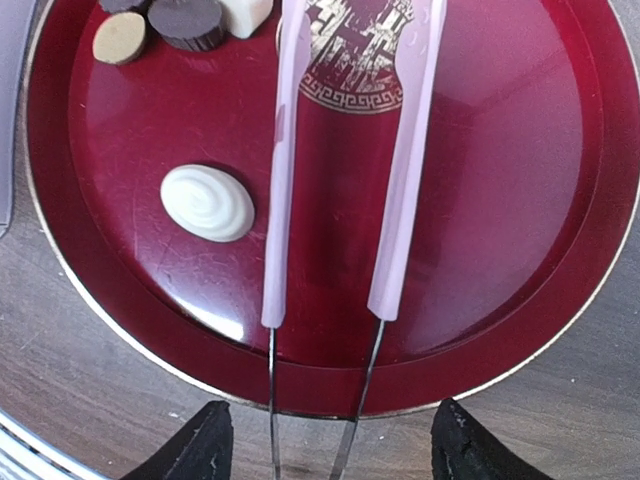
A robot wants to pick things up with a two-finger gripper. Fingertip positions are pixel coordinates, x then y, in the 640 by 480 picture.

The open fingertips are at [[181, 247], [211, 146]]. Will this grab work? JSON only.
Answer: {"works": true}

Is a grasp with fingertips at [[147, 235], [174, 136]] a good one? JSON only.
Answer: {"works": false, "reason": "slips"}

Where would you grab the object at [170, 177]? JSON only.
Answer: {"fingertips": [[191, 259], [232, 145]]}

